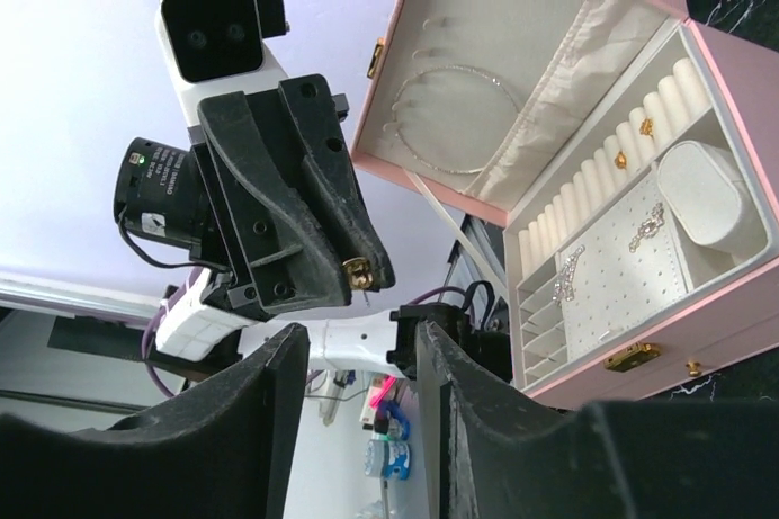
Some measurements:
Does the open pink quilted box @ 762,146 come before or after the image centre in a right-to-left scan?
before

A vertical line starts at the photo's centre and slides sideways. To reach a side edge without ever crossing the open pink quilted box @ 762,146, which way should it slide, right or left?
left

